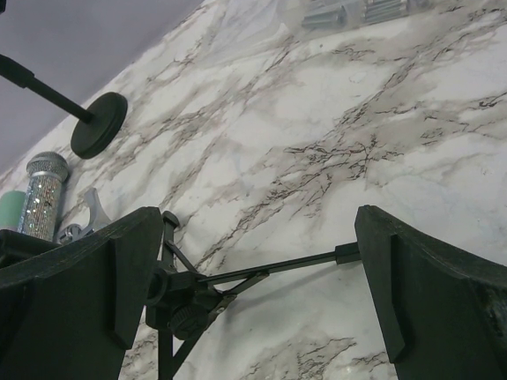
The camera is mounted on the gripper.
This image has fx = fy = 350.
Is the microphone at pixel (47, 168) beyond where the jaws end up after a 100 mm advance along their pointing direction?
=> Yes
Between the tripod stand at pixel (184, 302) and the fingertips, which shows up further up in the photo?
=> The fingertips
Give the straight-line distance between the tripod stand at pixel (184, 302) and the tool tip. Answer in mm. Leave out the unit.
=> 95
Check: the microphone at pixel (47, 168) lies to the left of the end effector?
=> Yes
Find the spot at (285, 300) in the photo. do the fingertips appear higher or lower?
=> Higher
